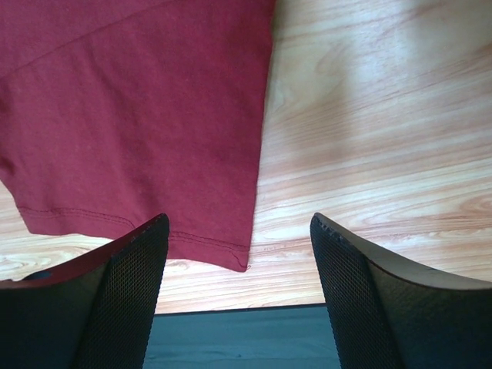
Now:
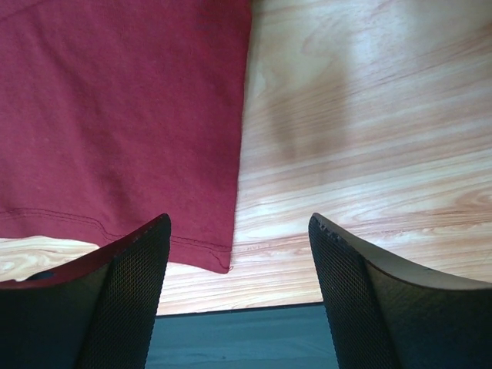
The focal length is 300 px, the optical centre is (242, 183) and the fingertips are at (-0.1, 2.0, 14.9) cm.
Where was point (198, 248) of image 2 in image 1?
[218, 248]
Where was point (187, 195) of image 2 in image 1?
[210, 198]
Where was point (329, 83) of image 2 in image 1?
[339, 99]
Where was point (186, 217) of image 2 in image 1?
[209, 218]
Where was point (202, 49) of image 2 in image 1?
[228, 70]
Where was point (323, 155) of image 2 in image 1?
[335, 162]
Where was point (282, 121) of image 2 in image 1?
[298, 132]
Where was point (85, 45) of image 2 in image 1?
[128, 66]
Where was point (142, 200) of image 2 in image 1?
[170, 202]
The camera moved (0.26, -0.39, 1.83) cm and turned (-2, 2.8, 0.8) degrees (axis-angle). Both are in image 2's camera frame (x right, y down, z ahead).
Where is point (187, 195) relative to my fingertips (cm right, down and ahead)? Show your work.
Same point in image 1: (210, 198)
Lens distortion: small
With the camera's turn undone = (210, 198) rotated by (2, -2.8, -0.8) degrees = (195, 188)
Disparity in x = 195 − 187 = 8 px, too small to triangulate
Depth ≈ 18.0 cm
Right of the camera = (x − centre x) × depth / focal length = (187 − 242) × 18.0 / 300 = -3.3 cm
Down from the camera = (y − centre y) × depth / focal length = (195 − 183) × 18.0 / 300 = 0.7 cm
From the fingertips = (right, down, depth) − fingertips = (-3.3, 0.7, 18.0) − (-0.1, 2.0, 14.9) = (-3.2, -1.3, 3.1) cm
Between the fingers? no
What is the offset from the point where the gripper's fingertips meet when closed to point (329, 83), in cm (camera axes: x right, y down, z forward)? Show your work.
Same point in image 1: (339, 99)
Lens distortion: small
With the camera's turn undone = (339, 99) rotated by (2, -2.8, -0.8) degrees = (323, 88)
Disparity in x = 323 − 329 = -6 px, too small to triangulate
Depth ≈ 13.7 cm
Right of the camera = (x − centre x) × depth / focal length = (329 − 242) × 13.7 / 300 = 4.0 cm
Down from the camera = (y − centre y) × depth / focal length = (83 − 183) × 13.7 / 300 = -4.6 cm
From the fingertips = (right, down, depth) − fingertips = (4.0, -4.6, 13.7) − (-0.1, 2.0, 14.9) = (4.1, -6.6, -1.2) cm
Between the fingers? no
